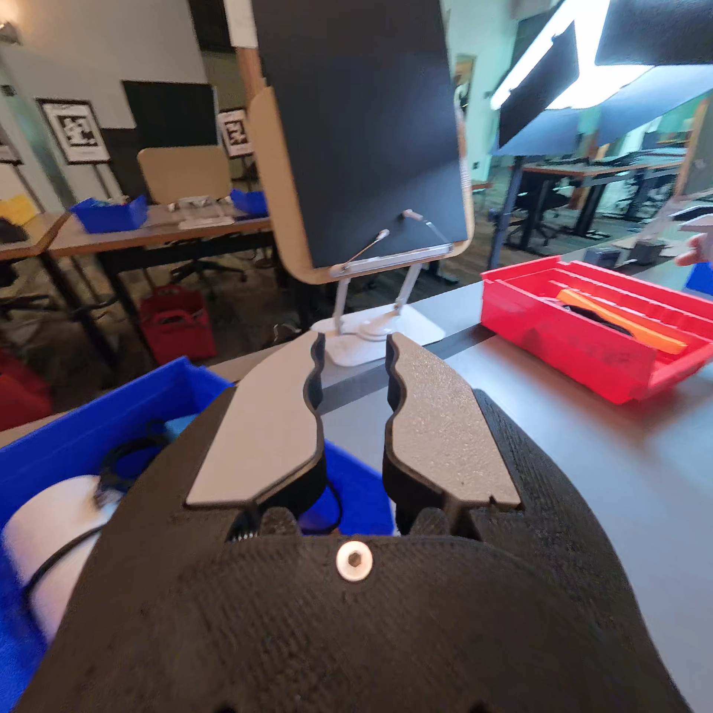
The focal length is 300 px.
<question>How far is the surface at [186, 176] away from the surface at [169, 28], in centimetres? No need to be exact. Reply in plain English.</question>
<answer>distance from the surface at [186, 176] to the surface at [169, 28] is roughly 473 cm</answer>
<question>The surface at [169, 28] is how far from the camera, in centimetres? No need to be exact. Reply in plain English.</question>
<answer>The surface at [169, 28] sits 394 cm from the camera.</answer>
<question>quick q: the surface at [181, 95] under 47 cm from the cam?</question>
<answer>No</answer>
